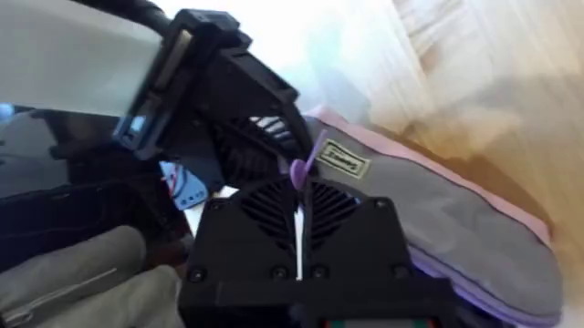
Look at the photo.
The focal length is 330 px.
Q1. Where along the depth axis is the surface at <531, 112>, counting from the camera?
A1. About 9.8 inches.

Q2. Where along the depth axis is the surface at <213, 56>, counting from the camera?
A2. About 7.0 inches.

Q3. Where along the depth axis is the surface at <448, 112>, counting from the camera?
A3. About 10.9 inches.

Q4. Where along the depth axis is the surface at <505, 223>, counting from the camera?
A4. About 9.1 inches.

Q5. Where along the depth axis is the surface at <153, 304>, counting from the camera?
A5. About 41.7 inches.

